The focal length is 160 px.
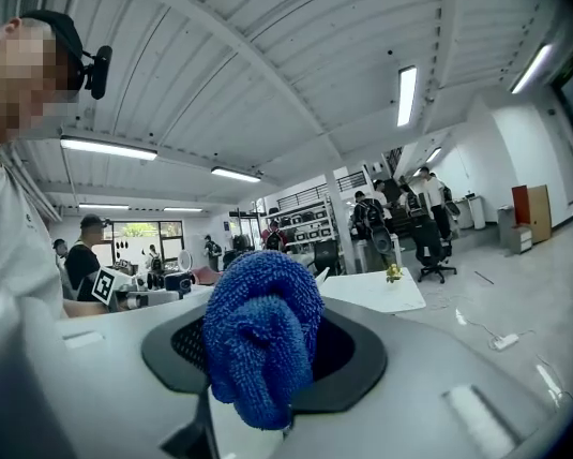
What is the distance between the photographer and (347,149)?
3485mm

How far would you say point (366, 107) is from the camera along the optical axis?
2.056 metres

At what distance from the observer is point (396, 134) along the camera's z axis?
2.974 metres

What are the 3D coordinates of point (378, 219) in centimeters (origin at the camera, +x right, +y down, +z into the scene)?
(159.5, -15.3, 265.2)

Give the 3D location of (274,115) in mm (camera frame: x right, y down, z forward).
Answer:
(-132, -1606, 1962)

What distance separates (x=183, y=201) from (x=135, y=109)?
308.6 centimetres

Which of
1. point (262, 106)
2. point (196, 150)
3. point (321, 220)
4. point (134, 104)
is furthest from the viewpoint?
point (321, 220)

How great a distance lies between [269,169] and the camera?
3762 mm

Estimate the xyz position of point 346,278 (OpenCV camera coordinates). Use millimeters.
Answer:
(542, 440, 1421)

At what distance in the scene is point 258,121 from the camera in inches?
79.48

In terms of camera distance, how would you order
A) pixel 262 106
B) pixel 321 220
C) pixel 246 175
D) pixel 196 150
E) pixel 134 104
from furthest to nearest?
pixel 321 220
pixel 246 175
pixel 196 150
pixel 262 106
pixel 134 104

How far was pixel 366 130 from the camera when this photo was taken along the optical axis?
273.6 cm

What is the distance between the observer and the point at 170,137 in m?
1.753

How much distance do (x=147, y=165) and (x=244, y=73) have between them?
2367 millimetres

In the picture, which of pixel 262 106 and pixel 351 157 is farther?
pixel 351 157

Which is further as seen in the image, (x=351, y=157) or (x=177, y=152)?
(x=351, y=157)

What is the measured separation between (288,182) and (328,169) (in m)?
1.184

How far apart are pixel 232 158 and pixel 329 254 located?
2.587 m

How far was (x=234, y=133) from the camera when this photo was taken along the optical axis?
84.21 inches

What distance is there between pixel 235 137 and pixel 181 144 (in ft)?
2.840

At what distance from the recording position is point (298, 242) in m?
4.022

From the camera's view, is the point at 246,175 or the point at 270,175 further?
the point at 270,175

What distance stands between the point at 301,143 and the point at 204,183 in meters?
2.570
